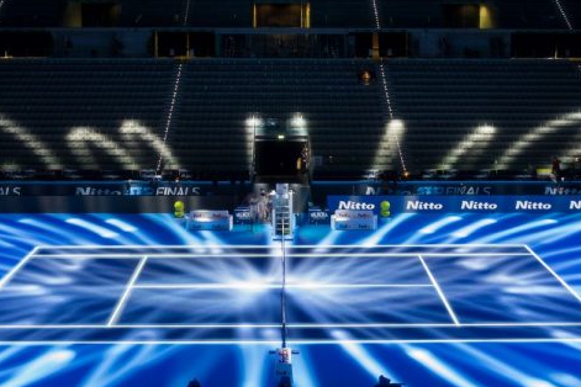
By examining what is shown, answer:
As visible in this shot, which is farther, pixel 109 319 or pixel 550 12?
pixel 550 12

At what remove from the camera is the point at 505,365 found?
1389cm

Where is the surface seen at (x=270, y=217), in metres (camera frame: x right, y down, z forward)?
(-0.55, 0.65, 23.58)

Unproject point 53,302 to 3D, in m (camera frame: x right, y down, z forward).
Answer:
(-4.68, 2.15, 16.93)

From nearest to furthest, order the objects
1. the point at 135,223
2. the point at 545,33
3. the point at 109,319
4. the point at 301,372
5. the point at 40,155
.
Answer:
1. the point at 301,372
2. the point at 109,319
3. the point at 135,223
4. the point at 40,155
5. the point at 545,33

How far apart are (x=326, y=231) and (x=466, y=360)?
384 inches

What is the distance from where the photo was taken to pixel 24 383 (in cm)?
1290

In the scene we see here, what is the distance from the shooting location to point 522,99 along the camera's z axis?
31811mm

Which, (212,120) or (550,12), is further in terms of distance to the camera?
(550,12)

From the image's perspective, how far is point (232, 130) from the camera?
30.3 m

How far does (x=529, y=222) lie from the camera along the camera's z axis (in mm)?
24425

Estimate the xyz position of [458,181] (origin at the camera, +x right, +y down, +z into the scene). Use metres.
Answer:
(4.94, -0.36, 25.65)

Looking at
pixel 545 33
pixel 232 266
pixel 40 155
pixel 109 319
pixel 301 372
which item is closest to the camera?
pixel 301 372

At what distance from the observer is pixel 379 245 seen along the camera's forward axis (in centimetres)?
2166

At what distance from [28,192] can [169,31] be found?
1190 cm

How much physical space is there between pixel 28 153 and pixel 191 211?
27.5 ft

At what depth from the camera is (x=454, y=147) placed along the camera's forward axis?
2973 cm

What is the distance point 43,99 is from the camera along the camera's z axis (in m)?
31.3

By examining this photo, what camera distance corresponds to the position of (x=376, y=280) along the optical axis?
18614mm

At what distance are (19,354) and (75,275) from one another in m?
4.78

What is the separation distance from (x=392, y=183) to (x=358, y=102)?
725 centimetres

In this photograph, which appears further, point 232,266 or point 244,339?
point 232,266

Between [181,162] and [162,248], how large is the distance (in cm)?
801
